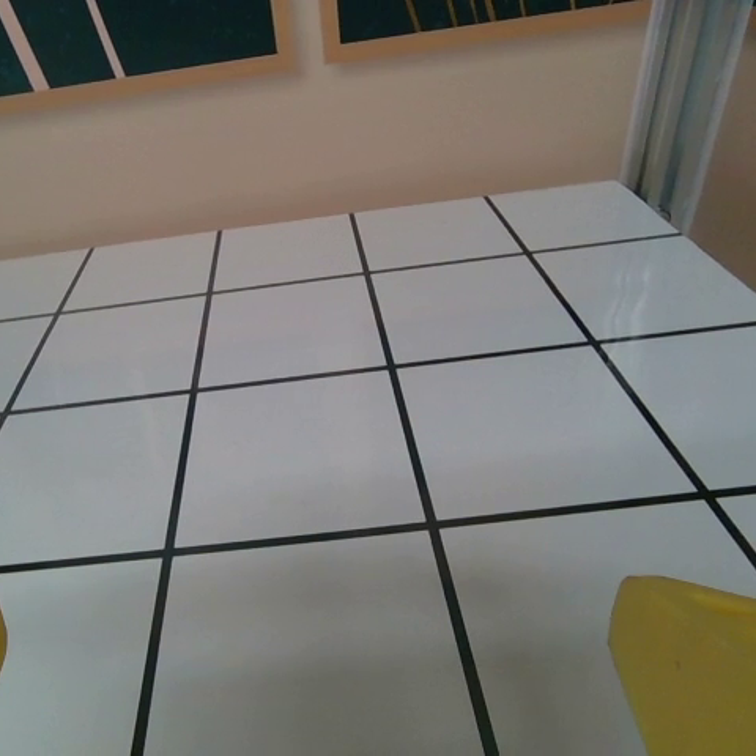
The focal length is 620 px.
the tiles camera depth	28.4 cm
estimated width of one of the tiles	9.4 cm
